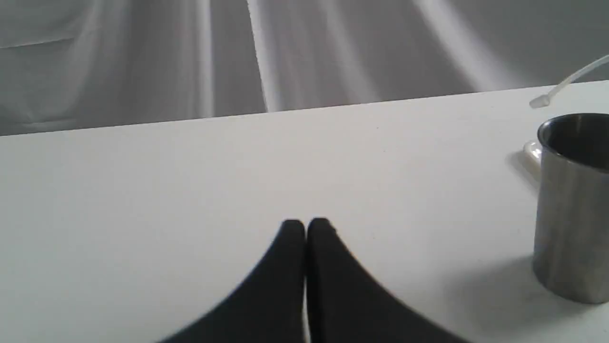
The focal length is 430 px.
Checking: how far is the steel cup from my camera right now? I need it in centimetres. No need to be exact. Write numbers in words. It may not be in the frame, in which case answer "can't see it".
Twenty-nine centimetres.

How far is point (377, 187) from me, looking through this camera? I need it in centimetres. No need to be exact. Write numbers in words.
Forty-eight centimetres.

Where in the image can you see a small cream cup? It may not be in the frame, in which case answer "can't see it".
can't see it

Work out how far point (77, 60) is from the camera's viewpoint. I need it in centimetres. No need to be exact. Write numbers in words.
One hundred centimetres.

